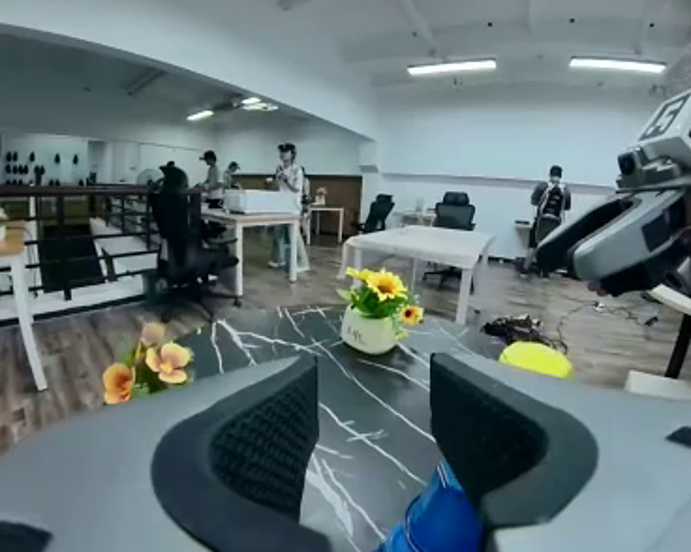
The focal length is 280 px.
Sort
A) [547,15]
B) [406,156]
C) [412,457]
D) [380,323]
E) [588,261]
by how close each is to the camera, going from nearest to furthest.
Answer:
[588,261], [412,457], [380,323], [547,15], [406,156]

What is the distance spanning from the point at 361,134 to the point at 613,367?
5.131 metres

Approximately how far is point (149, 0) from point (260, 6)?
145.6 centimetres

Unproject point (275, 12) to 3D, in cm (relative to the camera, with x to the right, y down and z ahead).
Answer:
(-102.3, -336.8, 269.7)

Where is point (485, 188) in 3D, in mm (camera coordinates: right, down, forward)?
(2565, -1544, 4641)

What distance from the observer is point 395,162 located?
17.581 ft

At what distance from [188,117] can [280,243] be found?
12.826 feet

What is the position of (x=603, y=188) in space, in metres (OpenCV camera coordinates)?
(4.328, -1.286, 3.505)

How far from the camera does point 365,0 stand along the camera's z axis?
2638 millimetres

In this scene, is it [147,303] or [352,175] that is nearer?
[147,303]

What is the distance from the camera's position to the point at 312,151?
20.014ft

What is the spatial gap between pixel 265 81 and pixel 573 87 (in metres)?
5.071

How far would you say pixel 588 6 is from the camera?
5.804 feet

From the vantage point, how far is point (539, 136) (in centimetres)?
384.5

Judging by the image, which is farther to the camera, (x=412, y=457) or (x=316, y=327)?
(x=316, y=327)

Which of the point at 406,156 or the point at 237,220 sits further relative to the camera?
the point at 406,156

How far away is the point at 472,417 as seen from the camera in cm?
7.5

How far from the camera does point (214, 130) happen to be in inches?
219.07

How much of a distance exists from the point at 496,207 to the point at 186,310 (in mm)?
4940

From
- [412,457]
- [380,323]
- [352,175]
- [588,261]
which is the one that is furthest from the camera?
[352,175]

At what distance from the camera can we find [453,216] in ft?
12.144

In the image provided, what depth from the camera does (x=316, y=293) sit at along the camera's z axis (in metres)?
3.133

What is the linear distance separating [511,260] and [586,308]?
2.097 meters
